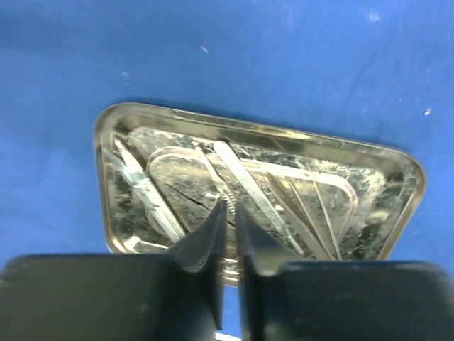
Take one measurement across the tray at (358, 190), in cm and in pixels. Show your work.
True size ≈ 25.4 cm
Edge pixels: (98, 176), (423, 189)
Size in pixels = √((423 - 98)² + (189 - 176)²) = 325 px
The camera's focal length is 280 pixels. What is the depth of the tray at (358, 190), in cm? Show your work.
Distance from the camera = focal length × true size / size in pixels = 280 × 25.4 / 325 = 21.9 cm
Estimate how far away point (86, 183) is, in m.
0.243
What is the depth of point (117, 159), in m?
0.225
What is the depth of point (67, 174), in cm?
24.1
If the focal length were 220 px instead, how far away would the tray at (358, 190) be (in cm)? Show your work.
Distance from the camera = focal length × true size / size in pixels = 220 × 25.4 / 325 = 17.2 cm
